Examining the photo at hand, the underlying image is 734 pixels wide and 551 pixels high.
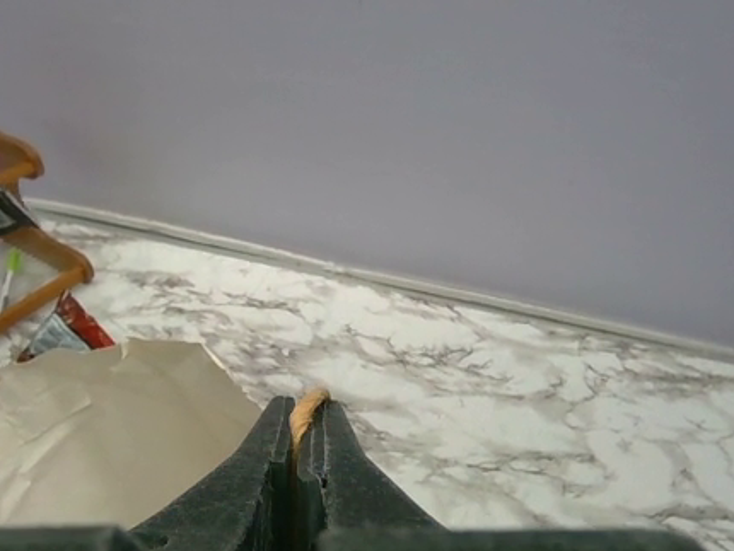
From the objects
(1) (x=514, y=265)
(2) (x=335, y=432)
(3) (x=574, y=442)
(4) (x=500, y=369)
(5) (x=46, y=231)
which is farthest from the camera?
(5) (x=46, y=231)

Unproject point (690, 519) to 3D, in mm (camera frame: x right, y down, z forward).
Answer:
(291, 220, 599)

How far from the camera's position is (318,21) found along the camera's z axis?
719mm

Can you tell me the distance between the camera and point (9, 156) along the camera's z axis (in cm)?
75.9

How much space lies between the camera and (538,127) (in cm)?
71.6

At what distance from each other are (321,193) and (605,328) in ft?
1.24

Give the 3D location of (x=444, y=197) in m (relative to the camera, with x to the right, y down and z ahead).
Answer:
(0.089, -0.090, 0.795)

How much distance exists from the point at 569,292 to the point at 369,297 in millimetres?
240

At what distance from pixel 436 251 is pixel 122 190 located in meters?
0.45

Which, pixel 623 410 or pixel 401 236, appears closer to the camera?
pixel 623 410

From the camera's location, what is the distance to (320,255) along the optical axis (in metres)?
0.90

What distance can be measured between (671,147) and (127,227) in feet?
2.26

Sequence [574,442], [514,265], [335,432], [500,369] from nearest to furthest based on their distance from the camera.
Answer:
1. [335,432]
2. [574,442]
3. [500,369]
4. [514,265]

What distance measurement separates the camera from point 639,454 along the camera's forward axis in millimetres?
655

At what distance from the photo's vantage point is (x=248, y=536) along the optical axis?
7.2 cm

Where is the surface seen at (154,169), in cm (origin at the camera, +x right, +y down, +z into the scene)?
(-28.4, -14.1, 89.6)

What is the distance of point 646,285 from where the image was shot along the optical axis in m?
0.78

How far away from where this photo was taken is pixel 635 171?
713 millimetres

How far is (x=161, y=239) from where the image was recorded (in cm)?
91.8

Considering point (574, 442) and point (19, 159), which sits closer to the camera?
point (574, 442)

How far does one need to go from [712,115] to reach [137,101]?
2.110 feet

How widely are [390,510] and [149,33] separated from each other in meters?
0.81

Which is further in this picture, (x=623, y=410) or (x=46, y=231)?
(x=46, y=231)
